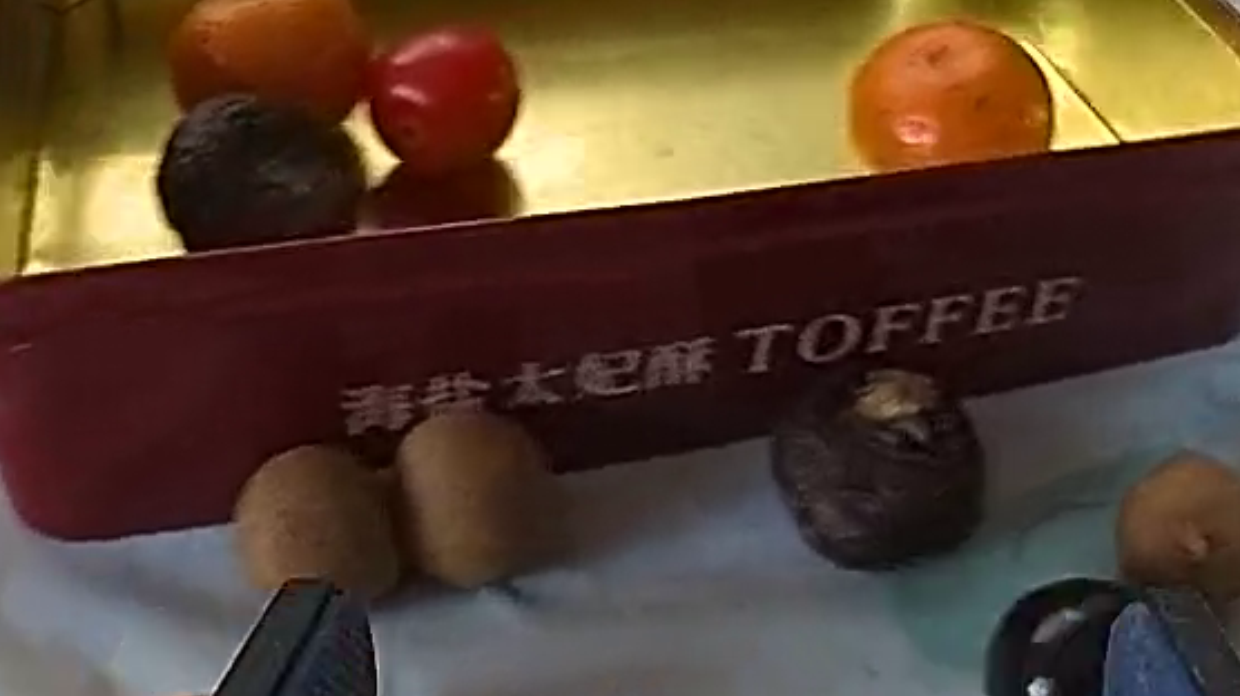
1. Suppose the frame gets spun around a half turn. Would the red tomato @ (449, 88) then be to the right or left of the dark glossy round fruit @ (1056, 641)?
Right.
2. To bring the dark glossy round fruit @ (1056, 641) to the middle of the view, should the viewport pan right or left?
Right.
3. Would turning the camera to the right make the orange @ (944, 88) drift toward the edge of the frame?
No.
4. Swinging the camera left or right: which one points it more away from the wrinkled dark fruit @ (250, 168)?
Right.
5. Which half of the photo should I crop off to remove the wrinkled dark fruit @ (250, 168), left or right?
Left.
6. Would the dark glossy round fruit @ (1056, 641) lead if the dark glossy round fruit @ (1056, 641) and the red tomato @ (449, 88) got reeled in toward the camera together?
Yes.
